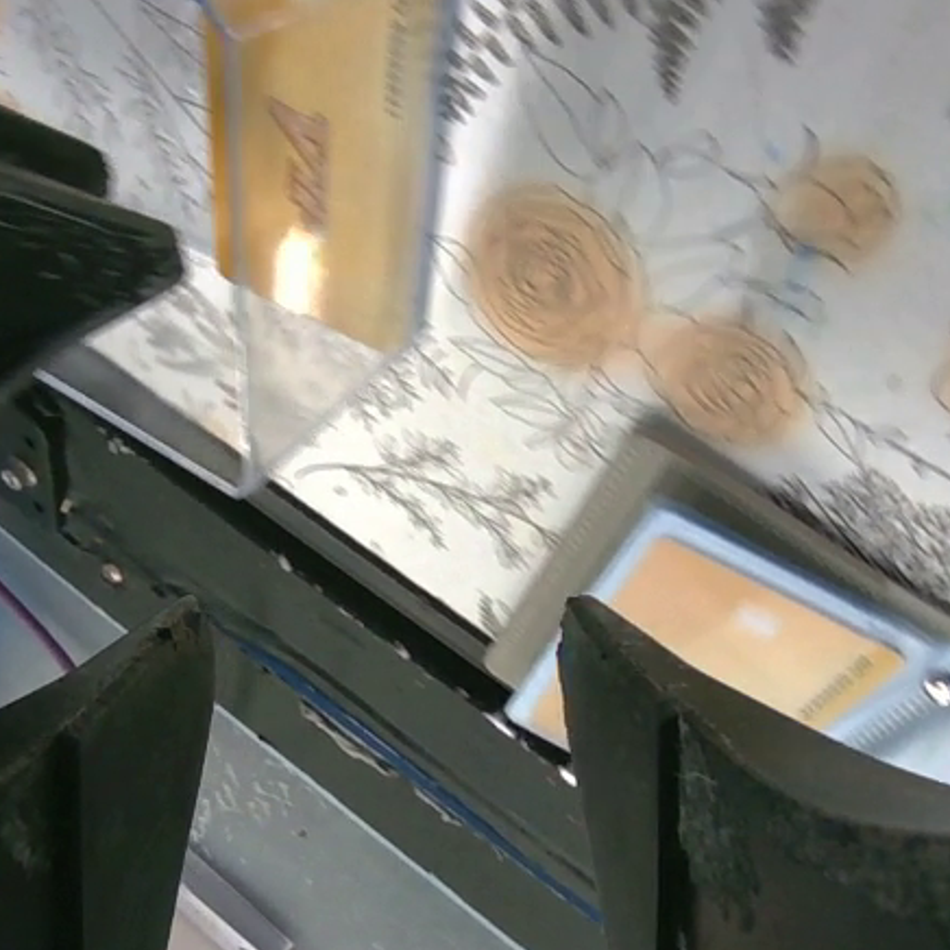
Check whether the end effector's approach axis comes within 2 cm of the gold credit card near <325, 49>.
[A] Yes
[B] No
B
Need depth of the gold credit card near <325, 49> from the camera.
[A] 32.4 cm
[B] 18.4 cm
[C] 10.4 cm
[D] 57.2 cm
B
